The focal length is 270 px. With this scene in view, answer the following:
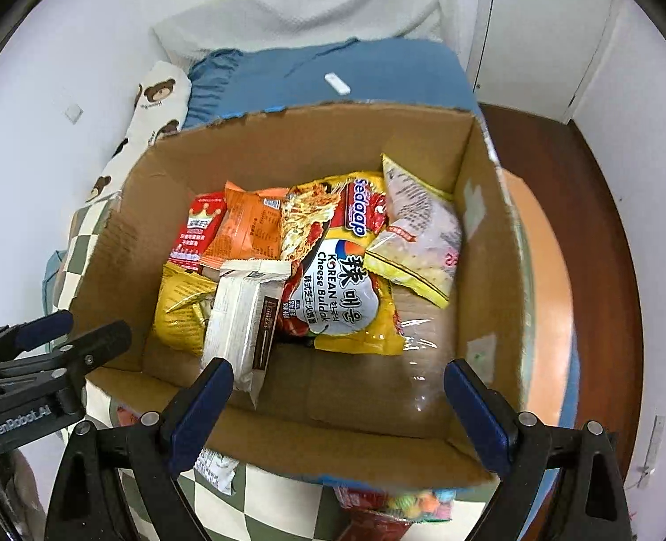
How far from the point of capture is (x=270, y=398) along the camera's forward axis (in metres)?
0.21

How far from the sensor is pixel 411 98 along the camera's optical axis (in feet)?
2.57

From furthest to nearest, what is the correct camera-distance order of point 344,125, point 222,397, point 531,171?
point 531,171 → point 344,125 → point 222,397

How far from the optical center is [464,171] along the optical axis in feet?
0.70

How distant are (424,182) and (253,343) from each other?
0.21 meters

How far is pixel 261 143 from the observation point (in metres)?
0.24

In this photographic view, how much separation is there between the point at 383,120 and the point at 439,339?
0.19m

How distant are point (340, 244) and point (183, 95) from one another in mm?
1270

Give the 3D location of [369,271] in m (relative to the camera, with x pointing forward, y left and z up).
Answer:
(0.201, -0.027, 0.000)

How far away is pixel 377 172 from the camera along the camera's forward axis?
0.24m

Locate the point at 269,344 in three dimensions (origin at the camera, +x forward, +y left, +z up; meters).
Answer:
(0.208, 0.051, -0.059)

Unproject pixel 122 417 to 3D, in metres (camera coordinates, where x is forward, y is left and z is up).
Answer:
(0.217, 0.252, -0.169)

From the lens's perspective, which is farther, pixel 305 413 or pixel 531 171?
pixel 531 171

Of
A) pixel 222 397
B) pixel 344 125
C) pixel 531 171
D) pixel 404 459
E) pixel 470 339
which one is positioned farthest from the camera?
pixel 531 171

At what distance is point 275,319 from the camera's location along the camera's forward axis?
0.697 ft

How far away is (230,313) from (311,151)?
0.16m

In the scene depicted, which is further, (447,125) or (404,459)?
(447,125)

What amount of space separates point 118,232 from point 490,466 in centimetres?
33.1

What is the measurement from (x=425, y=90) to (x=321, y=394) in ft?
3.32

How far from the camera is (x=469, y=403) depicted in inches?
3.20

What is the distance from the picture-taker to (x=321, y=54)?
95.1 cm

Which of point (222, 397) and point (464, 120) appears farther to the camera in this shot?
point (464, 120)

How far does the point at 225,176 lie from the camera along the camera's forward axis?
0.937 feet
